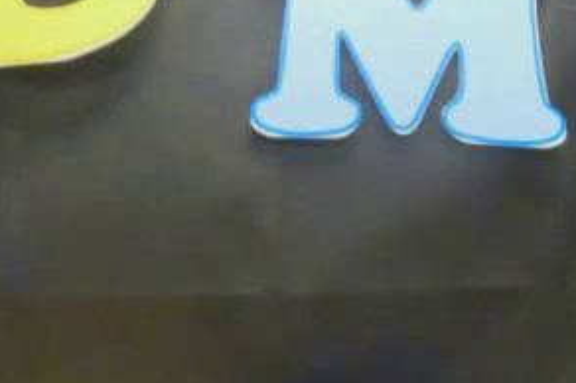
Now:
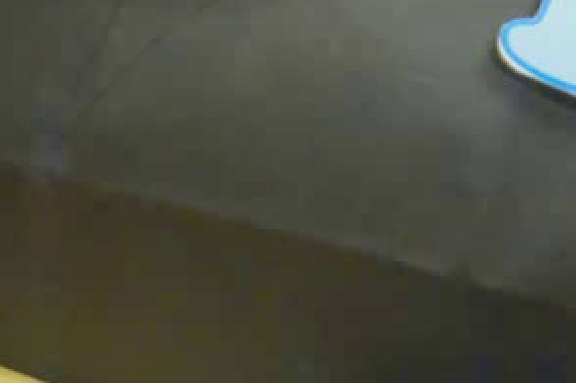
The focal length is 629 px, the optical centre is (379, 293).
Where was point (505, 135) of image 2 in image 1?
[280, 182]
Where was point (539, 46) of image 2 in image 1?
[282, 110]
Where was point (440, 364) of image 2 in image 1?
[288, 358]
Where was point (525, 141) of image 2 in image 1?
[297, 182]
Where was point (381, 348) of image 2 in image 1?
[242, 357]
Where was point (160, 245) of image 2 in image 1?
[76, 325]
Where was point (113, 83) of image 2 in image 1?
[11, 226]
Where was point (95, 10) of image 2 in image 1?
out of view
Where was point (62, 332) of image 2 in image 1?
out of view
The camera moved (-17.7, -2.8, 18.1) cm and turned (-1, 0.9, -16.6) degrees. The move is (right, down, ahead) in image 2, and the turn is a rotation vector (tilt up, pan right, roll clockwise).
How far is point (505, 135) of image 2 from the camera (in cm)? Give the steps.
In image 1: (280, 182)
Lens distortion: too large to triangulate
Depth by eye ≈ 49.1 cm
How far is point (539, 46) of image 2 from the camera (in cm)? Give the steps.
In image 1: (282, 110)
Lens distortion: too large to triangulate
Depth by eye ≈ 48.8 cm
